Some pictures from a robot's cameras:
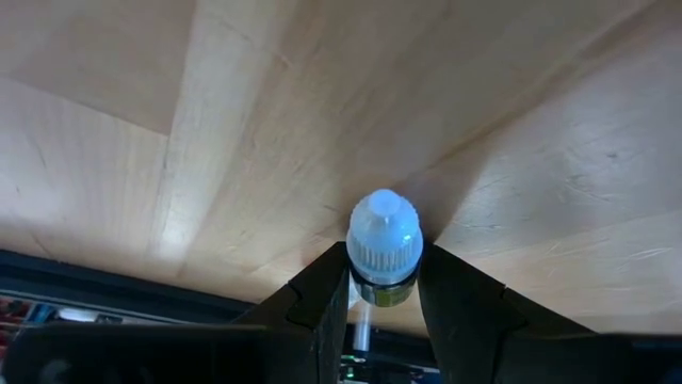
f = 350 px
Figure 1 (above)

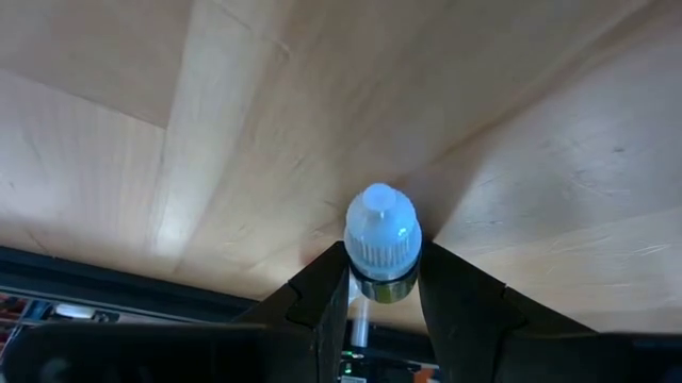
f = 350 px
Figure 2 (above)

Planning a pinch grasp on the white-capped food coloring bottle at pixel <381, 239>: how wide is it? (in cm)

2

